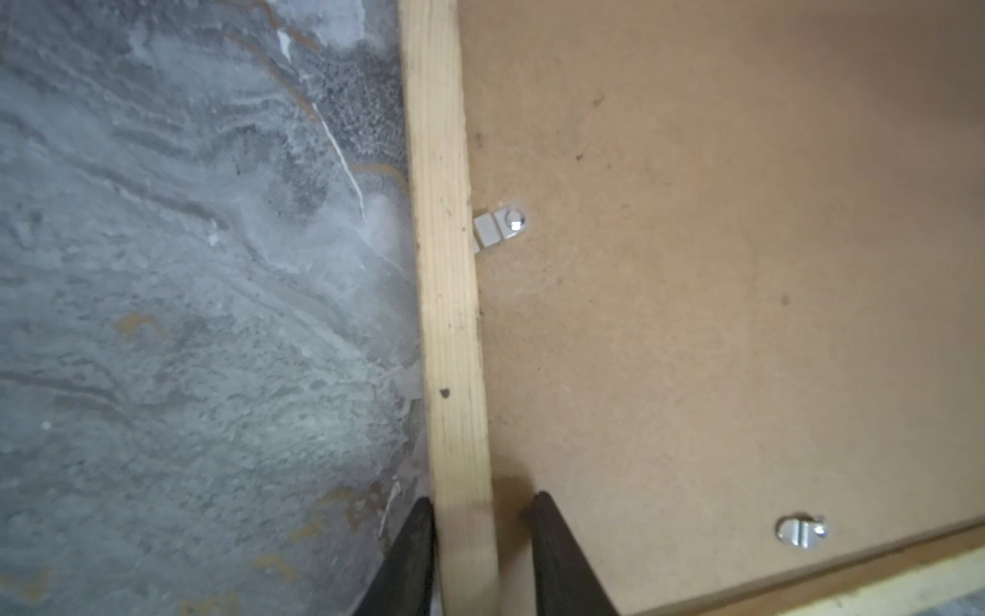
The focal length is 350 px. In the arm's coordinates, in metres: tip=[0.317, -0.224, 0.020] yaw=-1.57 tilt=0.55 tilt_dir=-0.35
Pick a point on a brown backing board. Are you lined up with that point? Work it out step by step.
Brown backing board: at (733, 296)
Going straight down, the gripper lands at: (479, 517)
Error right in the picture ~ 0.088 m
Error up in the picture ~ 0.059 m
Picture right, in the arm's axes = (cos(yaw), sin(yaw)) = (cos(-1.57), sin(-1.57)) = (0.001, -1.000)
Picture up, in the arm's axes = (-sin(yaw), cos(yaw)) = (1.000, 0.001)
Move = error right * picture right + error up * picture up = 0.088 * (0.001, -1.000) + 0.059 * (1.000, 0.001) = (0.059, -0.088) m
Target = tip + move = (0.317, -0.224) + (0.059, -0.088) = (0.376, -0.312) m
Distance to move = sqrt(0.059**2 + (-0.088)**2) = 0.106 m
Lined up (within 0.02 m)? 0.106 >= 0.02, so no
